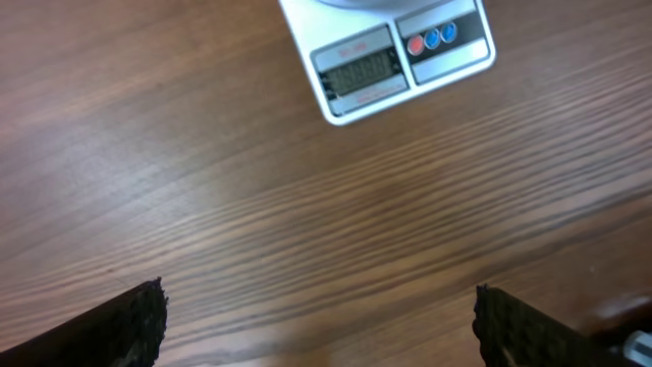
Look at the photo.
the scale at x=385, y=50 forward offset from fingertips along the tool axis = 21.6 centimeters
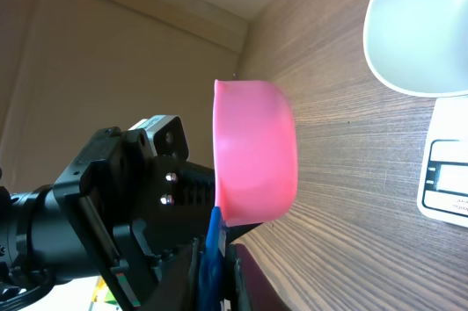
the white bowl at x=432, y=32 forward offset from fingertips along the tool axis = 16.3 centimeters
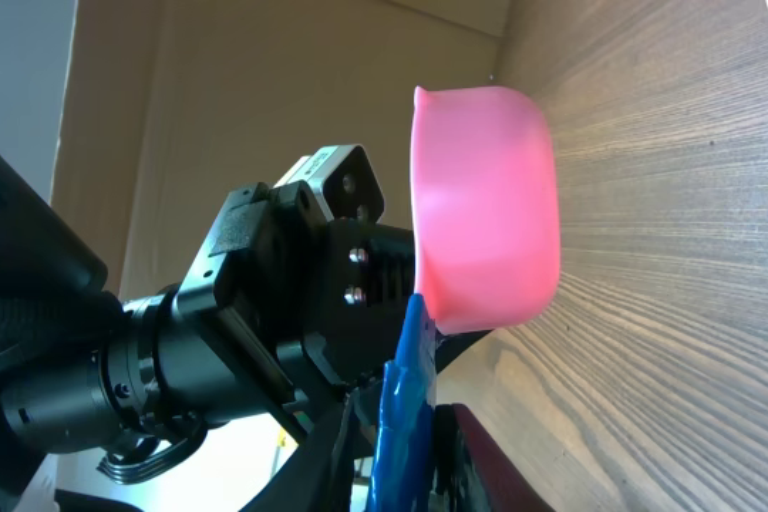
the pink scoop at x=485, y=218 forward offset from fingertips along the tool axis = 3.3 centimeters
